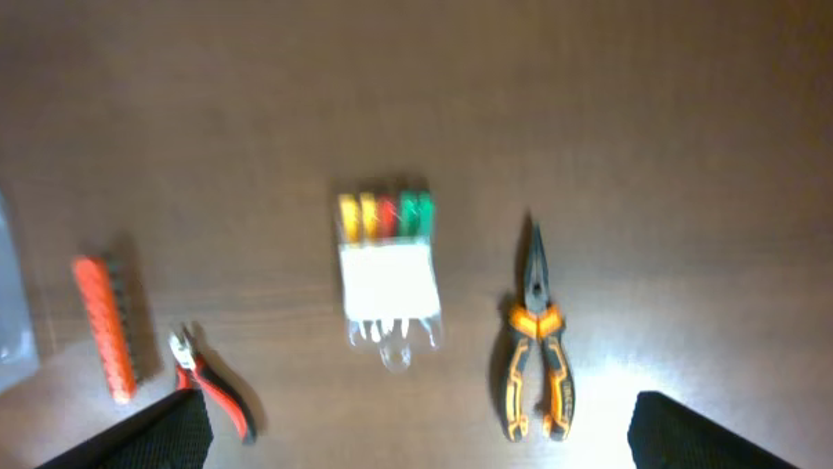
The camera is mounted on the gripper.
Operator: How much left-right adjustment before the fingers are lined up with the pliers at <192, 368>?
Robot: Left: 7.2 inches
Operator: Looking down the gripper's axis, how far ahead of the tips is the pliers at <192, 368>?
Robot: 8.6 inches
